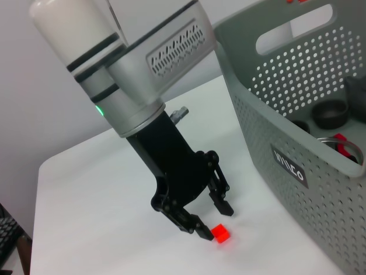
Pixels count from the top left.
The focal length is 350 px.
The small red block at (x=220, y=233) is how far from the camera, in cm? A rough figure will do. Approximately 40 cm.
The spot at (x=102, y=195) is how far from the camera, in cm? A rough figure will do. Approximately 56 cm.
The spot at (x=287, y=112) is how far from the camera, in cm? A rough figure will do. Approximately 50 cm.
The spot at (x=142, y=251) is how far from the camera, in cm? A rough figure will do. Approximately 44 cm.
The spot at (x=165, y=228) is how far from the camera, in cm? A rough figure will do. Approximately 46 cm.
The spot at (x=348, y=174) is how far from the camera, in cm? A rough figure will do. Approximately 21 cm.
